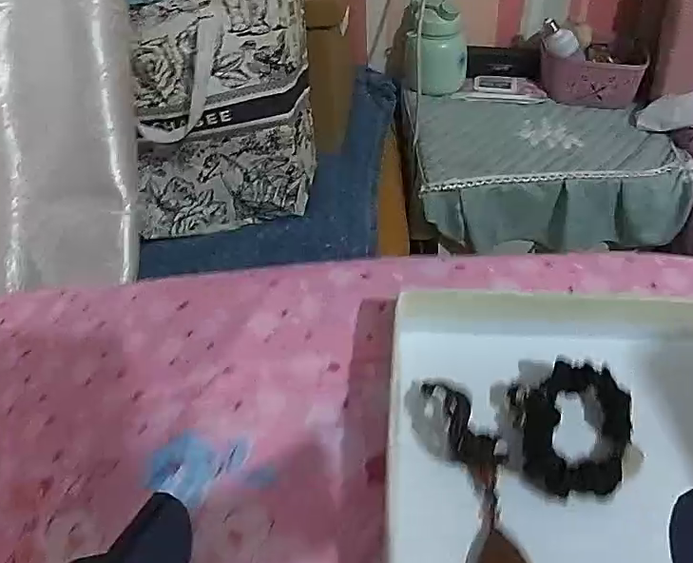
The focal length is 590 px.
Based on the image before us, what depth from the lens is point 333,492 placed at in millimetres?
250

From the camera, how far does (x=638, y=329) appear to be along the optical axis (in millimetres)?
284

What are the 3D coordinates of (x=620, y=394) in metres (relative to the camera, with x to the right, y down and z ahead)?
(0.129, 0.052, 0.253)

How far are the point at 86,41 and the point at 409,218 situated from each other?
1.922ft

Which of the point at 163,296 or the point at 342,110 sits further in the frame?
the point at 342,110

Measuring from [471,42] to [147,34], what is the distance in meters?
0.665

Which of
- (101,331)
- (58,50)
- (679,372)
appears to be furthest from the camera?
(58,50)

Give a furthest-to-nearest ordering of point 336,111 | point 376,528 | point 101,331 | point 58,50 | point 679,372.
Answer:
point 336,111, point 58,50, point 101,331, point 679,372, point 376,528

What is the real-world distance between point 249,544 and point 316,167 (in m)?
0.621

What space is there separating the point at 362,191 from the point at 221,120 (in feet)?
0.830

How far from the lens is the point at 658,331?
0.282 metres

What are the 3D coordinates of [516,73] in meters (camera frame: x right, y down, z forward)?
(0.312, -0.403, 1.041)

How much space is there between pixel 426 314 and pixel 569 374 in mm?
77

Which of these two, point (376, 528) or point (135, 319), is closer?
point (376, 528)

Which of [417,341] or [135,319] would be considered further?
[135,319]

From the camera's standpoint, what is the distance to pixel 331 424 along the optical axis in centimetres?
27.2

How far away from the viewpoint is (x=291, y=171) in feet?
2.413

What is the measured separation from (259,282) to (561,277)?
17.2 cm

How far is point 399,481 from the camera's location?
251 mm

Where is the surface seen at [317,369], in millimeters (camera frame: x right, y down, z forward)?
(-14, 43, 291)

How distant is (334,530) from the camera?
238 mm

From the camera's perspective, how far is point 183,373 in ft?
0.951

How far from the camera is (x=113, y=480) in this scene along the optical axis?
0.253m
